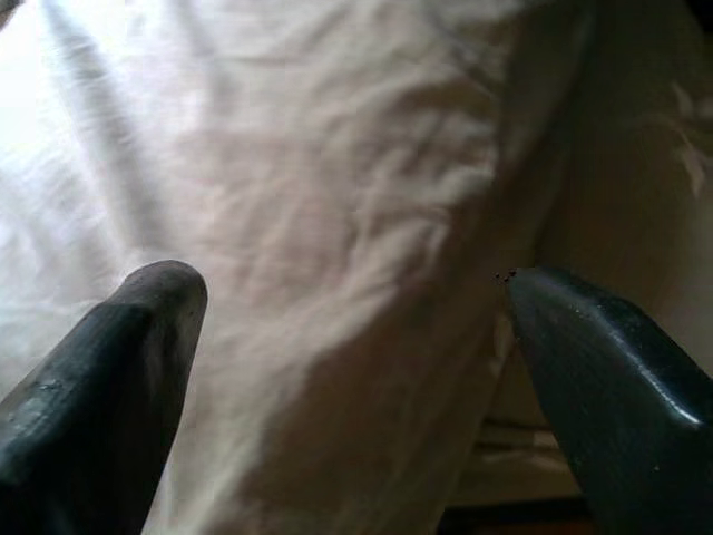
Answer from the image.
(1) How far would I have to move to get from the surface at (287, 90) to the surface at (256, 240) in a straight line in inches? Number only.
Solution: 2.2
(2) Is the gap between the camera and the surface at (287, 90) smaller than 2 inches? Answer yes or no.
Solution: No
(3) Is the separation between the surface at (256, 240) and the camera under 4.2 inches? Answer yes or no.
Solution: No
(4) closest to cam between the surface at (645, 445) and the surface at (263, 318)?
Solution: surface at (645, 445)
(5) Give me the direct distance from the surface at (166, 172) to the surface at (263, 318). Use inches. Number only.
Solution: 2.6
(6) Which one is closer to the lens, the surface at (166, 172) or the surface at (194, 330), in this image?
Solution: surface at (194, 330)
